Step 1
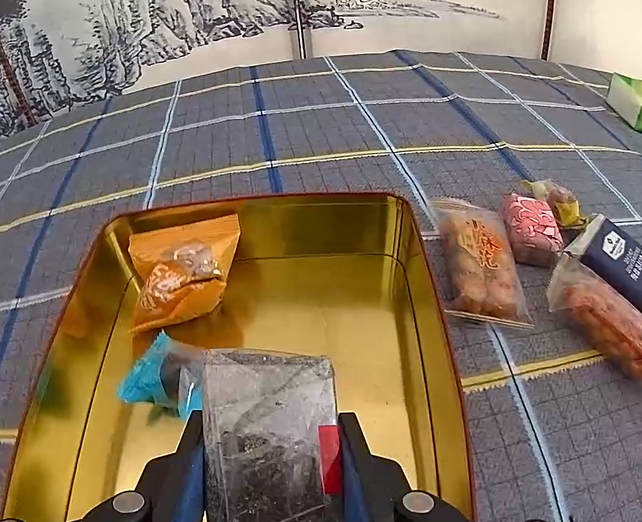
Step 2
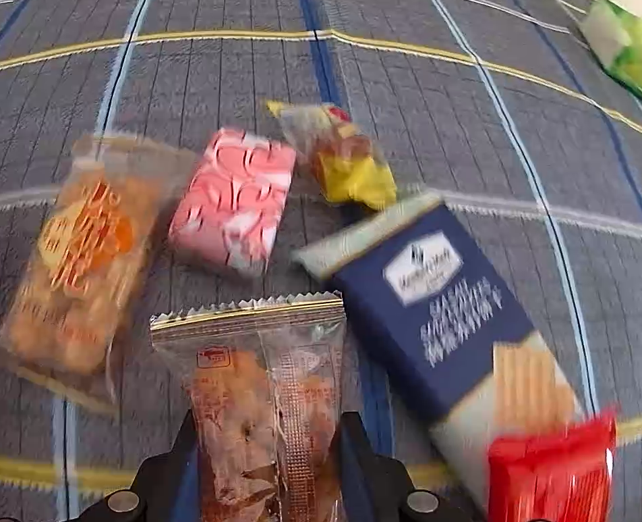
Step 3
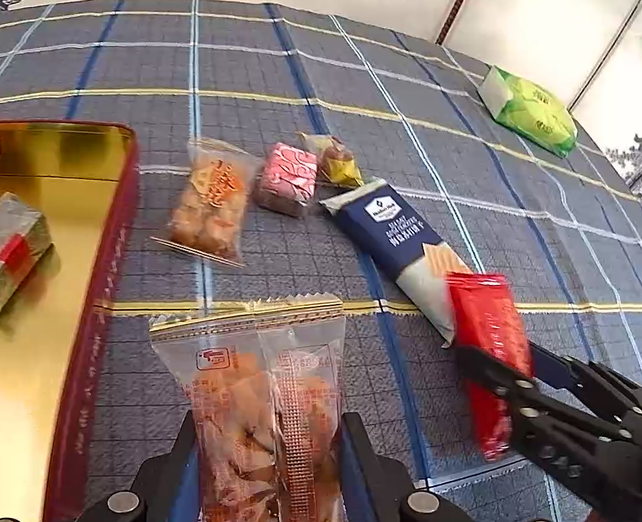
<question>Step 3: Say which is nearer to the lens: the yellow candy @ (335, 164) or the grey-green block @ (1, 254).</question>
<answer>It looks like the grey-green block is nearer.</answer>
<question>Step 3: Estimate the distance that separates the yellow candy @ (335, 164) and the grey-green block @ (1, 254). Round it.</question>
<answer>My estimate is 0.22 meters.</answer>
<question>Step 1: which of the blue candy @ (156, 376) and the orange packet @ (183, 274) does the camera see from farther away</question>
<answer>I think the orange packet.</answer>
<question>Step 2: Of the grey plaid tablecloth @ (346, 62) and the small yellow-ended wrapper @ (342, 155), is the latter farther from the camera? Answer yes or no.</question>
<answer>no</answer>
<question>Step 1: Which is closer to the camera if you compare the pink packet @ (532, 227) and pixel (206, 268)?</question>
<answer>It's pixel (206, 268).</answer>
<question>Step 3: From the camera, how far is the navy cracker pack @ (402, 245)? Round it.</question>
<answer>Roughly 0.27 meters.</answer>
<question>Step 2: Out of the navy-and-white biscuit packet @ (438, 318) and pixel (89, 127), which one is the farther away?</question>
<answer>Pixel (89, 127) lies farther out.</answer>
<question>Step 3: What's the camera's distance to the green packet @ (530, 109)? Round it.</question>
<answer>About 0.48 meters.</answer>
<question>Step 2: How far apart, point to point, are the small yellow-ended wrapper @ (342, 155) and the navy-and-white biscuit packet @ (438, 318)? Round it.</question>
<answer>They're about 0.06 meters apart.</answer>
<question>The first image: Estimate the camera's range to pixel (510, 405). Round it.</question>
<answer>The depth is 0.19 meters.</answer>
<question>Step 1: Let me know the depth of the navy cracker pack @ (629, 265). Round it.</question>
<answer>I'd estimate 0.23 meters.</answer>
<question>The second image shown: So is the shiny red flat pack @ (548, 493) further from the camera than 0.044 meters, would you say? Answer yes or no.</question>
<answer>yes</answer>
